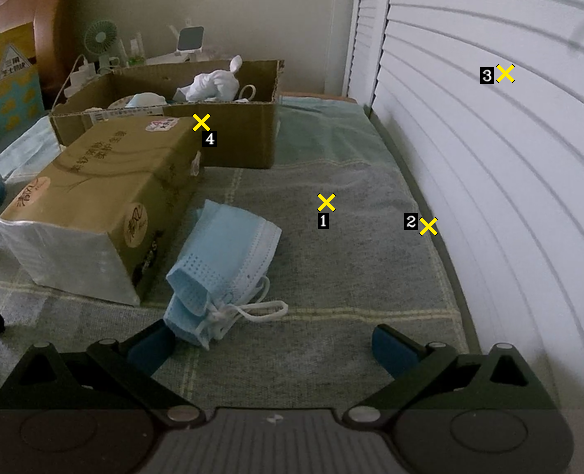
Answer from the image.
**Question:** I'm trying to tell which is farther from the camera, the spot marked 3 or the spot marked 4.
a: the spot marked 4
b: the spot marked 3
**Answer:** a

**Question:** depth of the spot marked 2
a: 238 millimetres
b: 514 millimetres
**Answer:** a

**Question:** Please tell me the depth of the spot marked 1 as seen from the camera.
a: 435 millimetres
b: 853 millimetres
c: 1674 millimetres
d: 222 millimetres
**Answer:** d

